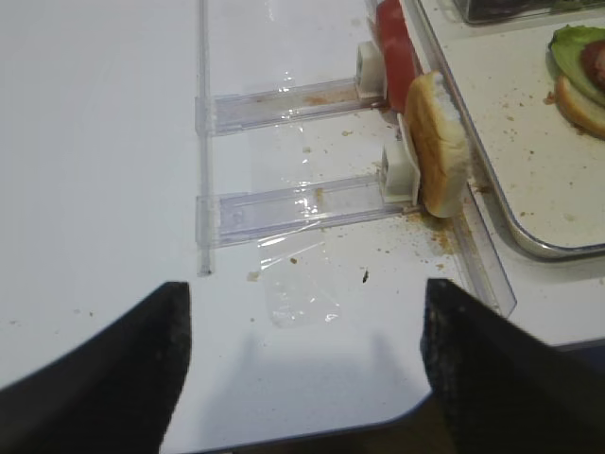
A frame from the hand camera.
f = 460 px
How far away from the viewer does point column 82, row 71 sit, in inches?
17.8 inches
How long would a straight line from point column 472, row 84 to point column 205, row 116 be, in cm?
22.5 centimeters
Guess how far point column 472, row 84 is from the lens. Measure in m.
0.378 meters
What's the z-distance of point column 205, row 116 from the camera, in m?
0.406 meters
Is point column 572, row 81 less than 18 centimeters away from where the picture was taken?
no
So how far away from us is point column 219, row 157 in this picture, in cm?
38.1 centimeters
